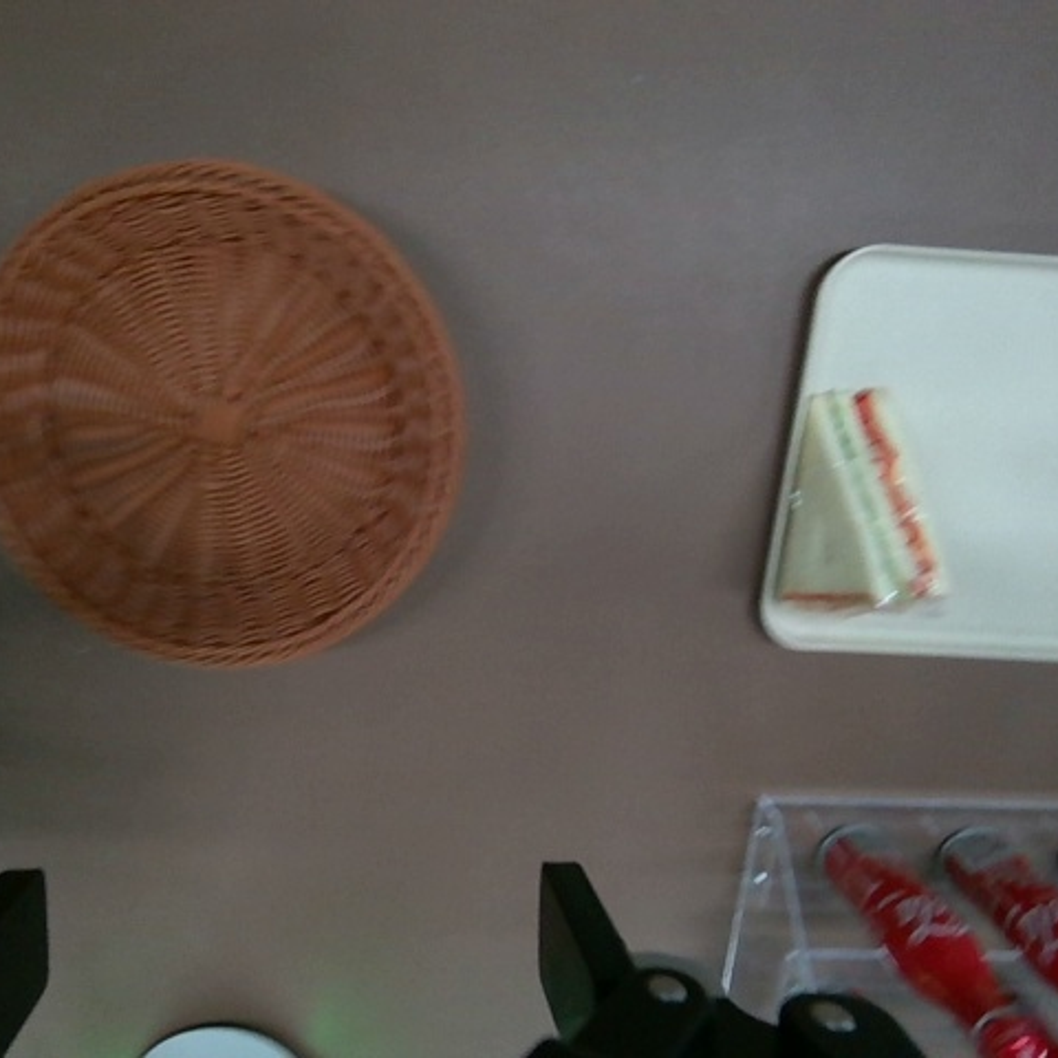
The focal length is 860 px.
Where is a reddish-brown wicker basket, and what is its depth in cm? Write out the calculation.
Pixel: (208, 386)
Opposite edges: (28, 229), (396, 597)
Span in the image = √((396 − 28)² + (597 − 229)²) = 520 px
Physical span ≈ 29.1 cm
Distance = focal length × physical span / span in the image = 860 × 29.1 / 520 = 48.1 cm
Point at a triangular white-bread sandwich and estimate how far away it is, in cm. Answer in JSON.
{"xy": [860, 552], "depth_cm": 48.5}
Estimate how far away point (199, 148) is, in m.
0.500
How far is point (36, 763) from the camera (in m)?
0.612
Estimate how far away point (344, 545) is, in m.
0.551
